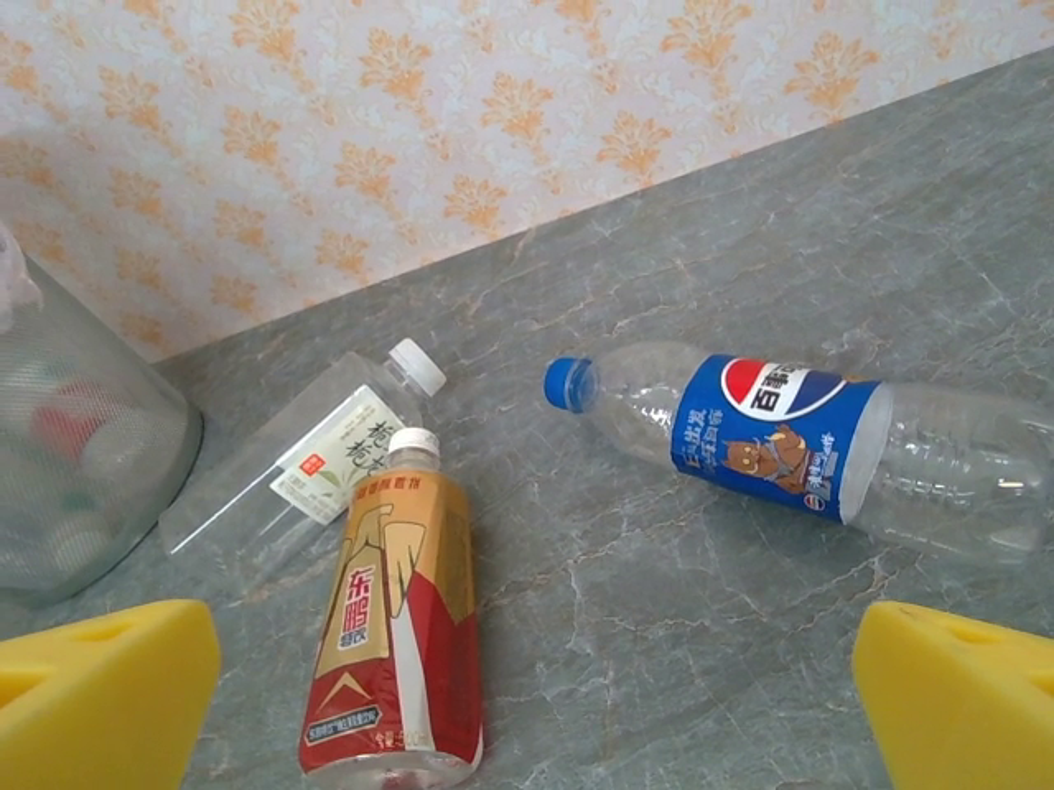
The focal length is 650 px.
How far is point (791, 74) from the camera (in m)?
0.45
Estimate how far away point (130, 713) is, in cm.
7.5
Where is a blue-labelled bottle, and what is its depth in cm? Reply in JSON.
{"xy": [939, 469], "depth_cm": 23.1}
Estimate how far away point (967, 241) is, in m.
0.35
